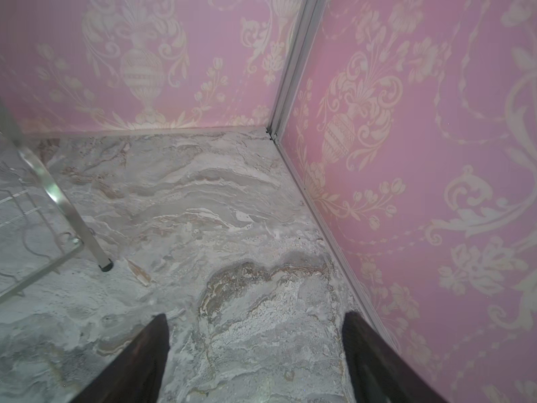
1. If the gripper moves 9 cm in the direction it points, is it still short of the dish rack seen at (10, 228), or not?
yep
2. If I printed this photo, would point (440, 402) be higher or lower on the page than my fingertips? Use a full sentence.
Point (440, 402) is lower in the photo.
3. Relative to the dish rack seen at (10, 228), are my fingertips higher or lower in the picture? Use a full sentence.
In the picture, the fingertips appear lower than the dish rack seen at (10, 228).
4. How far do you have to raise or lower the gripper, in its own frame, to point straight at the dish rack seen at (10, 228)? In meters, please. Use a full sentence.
The TCP, moving up or down in the gripper's own frame to center on the dish rack seen at (10, 228), needs to go 0.10 m down.
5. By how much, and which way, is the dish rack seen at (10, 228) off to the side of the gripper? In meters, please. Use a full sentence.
The lateral offset of the dish rack seen at (10, 228) from the gripper fingertips is 0.36 m to the left.
